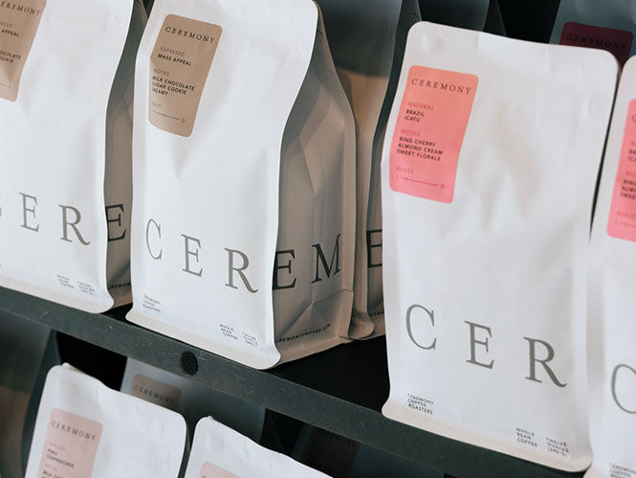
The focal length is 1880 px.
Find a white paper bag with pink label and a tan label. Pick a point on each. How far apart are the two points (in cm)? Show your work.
White paper bag with pink label: pixel (493, 239), depth ≈ 107.7 cm
Tan label: pixel (180, 72), depth ≈ 121.8 cm
Offset across the image ≈ 21.0 cm
Depth offset = 121.8 − 107.7 = 14.1 cm
Total distance = √(offset across the image² + depth offset²) = √(21.0² + 14.1²) = 25.3 cm
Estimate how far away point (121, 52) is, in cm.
126.2
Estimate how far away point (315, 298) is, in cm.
120.2
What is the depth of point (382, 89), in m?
1.226
